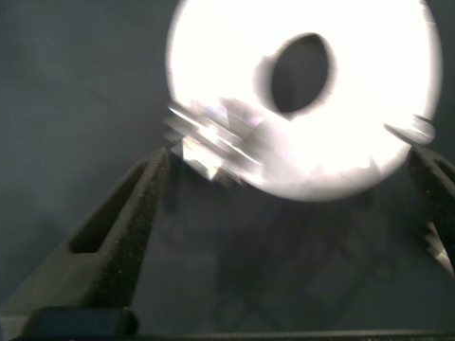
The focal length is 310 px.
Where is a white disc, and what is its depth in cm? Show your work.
Position in the image: (329, 152)
Edges: (174, 100), (436, 100)
Apparent size = 436 − 174 = 262 px
Real size ≈ 15.7 cm
Distance = focal length × real size ÷ apparent size = 310 × 15.7 ÷ 262 = 18.6 cm
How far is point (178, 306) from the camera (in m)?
0.222
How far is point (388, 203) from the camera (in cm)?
20.2
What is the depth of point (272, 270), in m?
0.215
